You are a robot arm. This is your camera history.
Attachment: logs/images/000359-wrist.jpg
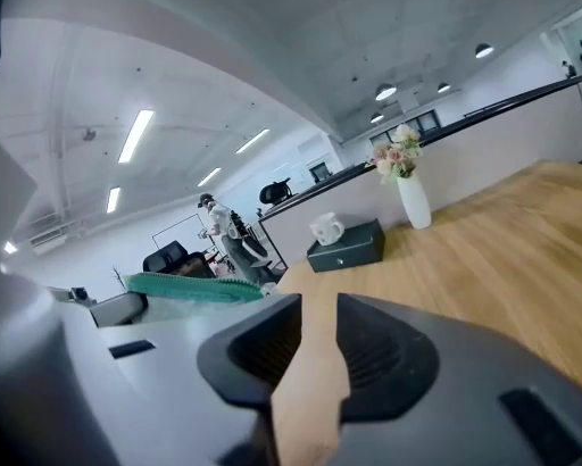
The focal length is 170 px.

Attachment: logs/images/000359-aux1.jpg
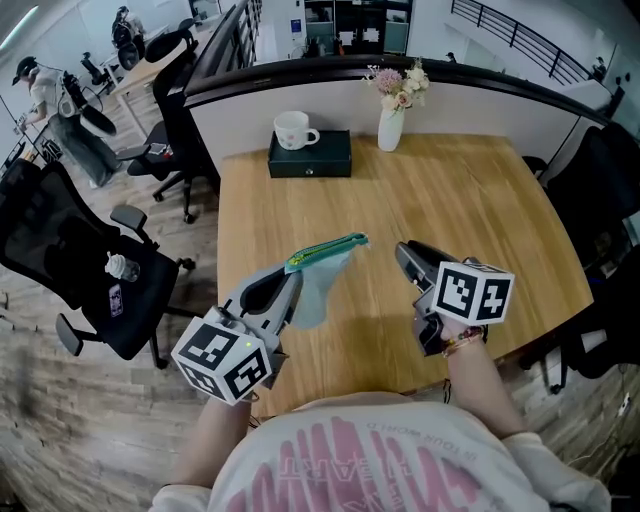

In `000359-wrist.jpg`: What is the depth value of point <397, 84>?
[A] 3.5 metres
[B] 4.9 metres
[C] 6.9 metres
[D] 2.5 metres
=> A
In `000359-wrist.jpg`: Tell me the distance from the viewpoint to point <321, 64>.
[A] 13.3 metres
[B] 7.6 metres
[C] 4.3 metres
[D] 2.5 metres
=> D
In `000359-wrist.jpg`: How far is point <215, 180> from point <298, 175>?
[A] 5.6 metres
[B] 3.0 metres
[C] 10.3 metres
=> B
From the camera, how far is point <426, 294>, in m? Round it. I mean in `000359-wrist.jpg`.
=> 0.3 metres
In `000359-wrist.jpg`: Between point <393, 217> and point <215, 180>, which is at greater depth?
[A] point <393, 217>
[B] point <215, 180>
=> B
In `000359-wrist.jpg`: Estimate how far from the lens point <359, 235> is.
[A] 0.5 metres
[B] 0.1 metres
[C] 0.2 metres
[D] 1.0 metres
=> A
